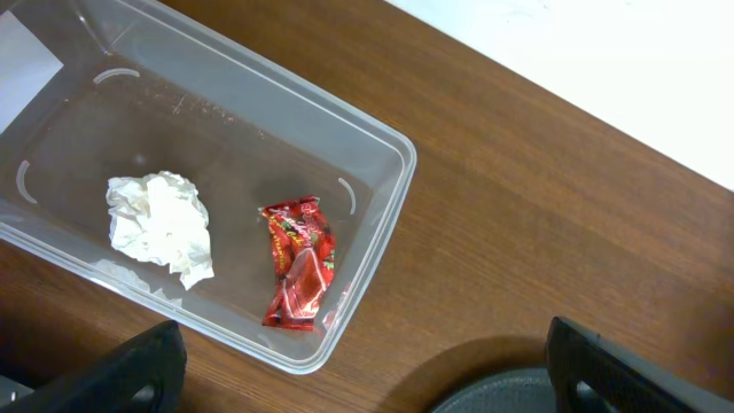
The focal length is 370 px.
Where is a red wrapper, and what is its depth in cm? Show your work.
Pixel: (302, 236)
Opposite edges: (298, 199), (299, 329)
Size in the image = √((299 - 298)² + (329 - 199)²) = 130 px
True size ≈ 11.0 cm
Depth = focal length × true size / size in the image = 370 × 11.0 / 130 = 31.3 cm
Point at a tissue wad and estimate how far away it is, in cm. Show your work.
Pixel: (158, 233)
Opposite edges: (110, 236), (206, 227)
Size in the image = √((206 - 110)² + (236 - 227)²) = 96 px
True size ≈ 8.1 cm
Depth = focal length × true size / size in the image = 370 × 8.1 / 96 = 31.2 cm
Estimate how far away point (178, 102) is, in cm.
35.7
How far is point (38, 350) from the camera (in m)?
0.29
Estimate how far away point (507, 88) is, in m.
0.45
